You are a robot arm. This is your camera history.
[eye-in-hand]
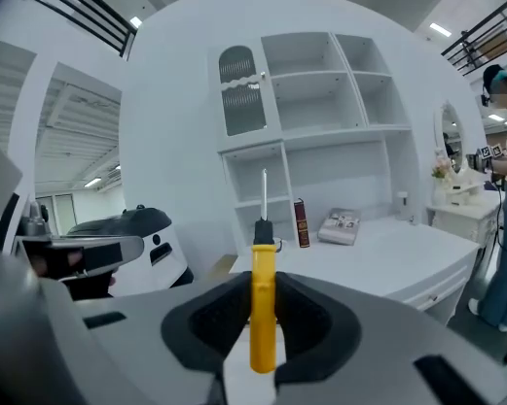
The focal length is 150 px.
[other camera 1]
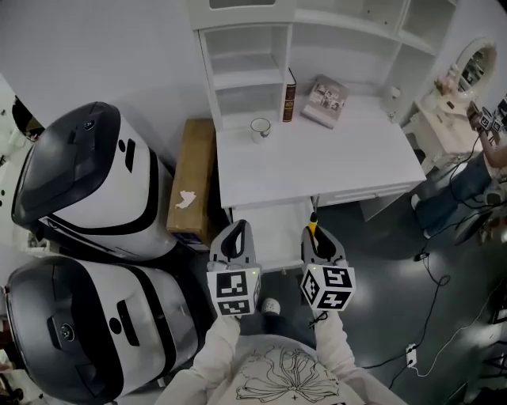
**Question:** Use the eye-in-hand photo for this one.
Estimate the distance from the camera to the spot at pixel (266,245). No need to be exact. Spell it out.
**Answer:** four inches

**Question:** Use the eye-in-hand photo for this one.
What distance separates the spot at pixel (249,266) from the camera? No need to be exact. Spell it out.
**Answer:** twenty-three inches

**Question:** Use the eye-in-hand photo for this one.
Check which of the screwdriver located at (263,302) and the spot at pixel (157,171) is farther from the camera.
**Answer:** the spot at pixel (157,171)

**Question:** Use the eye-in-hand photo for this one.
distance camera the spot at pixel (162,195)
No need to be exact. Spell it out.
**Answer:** forty-two inches

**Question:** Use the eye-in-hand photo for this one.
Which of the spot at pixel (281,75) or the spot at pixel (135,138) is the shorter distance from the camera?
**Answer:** the spot at pixel (281,75)

